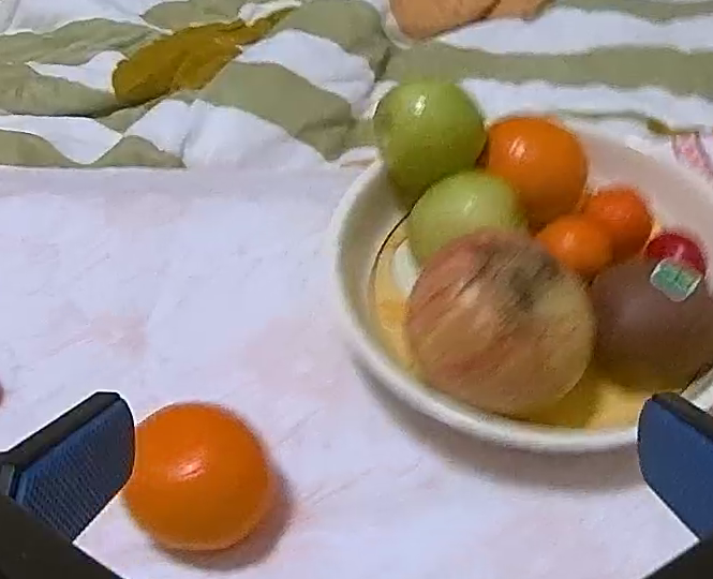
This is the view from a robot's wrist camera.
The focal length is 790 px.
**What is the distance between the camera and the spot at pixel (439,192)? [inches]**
Close to 13.7 in.

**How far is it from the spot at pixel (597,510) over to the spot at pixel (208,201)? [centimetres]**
Close to 25.6 cm.

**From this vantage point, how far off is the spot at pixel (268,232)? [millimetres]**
Roughly 409 mm from the viewpoint.

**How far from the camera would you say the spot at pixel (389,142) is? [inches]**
It's 14.2 in away.

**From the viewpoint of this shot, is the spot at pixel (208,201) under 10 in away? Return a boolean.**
False

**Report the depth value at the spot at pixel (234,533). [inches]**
It's about 10.9 in away.

